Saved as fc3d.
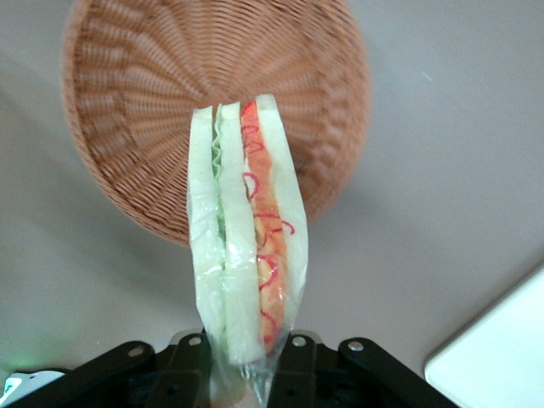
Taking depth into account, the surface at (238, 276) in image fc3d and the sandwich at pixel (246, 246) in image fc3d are 1.3cm apart.
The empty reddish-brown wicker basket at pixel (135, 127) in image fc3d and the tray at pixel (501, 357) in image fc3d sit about 52.6cm from each other.
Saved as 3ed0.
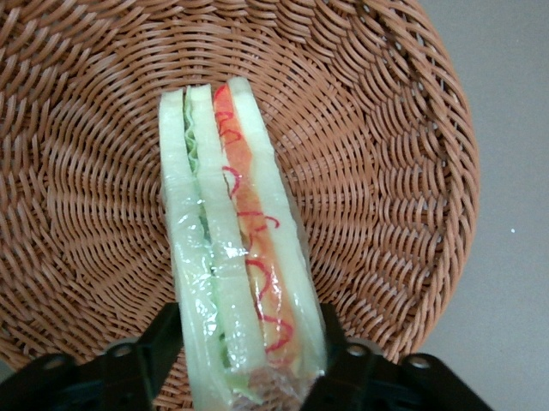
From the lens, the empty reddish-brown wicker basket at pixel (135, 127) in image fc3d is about 36.4cm away.
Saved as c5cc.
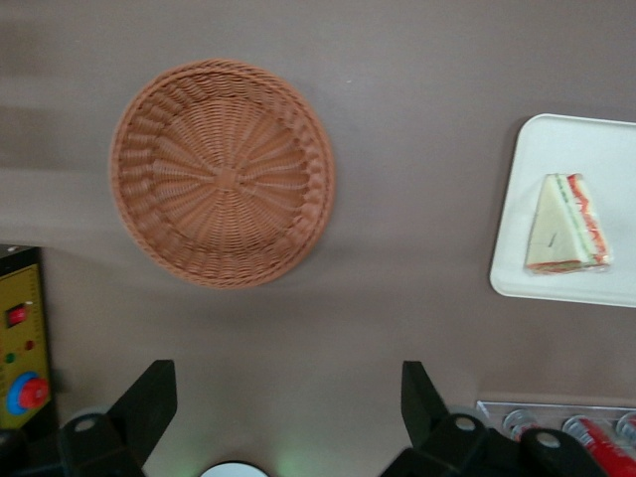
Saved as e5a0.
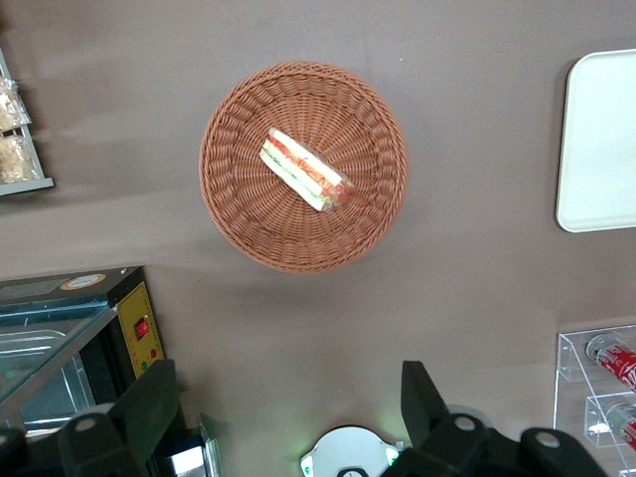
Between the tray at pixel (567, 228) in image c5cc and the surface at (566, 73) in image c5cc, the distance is 21.3cm.
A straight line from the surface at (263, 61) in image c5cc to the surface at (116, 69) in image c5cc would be 20.0cm long.
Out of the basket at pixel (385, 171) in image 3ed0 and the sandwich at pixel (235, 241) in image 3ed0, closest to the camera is the sandwich.
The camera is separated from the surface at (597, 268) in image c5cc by 47.8cm.
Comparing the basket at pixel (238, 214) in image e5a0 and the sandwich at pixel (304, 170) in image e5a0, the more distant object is the basket.
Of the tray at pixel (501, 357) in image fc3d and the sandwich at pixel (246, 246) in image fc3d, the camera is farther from the tray.
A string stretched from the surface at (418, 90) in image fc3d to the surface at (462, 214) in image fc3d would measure 14.6cm.
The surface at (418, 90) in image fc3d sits 32.9cm from the camera.
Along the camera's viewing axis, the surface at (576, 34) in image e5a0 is 54.7cm out.
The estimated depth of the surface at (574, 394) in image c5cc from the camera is 63.0cm.
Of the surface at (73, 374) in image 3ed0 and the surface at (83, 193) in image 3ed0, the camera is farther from the surface at (83, 193) in image 3ed0.
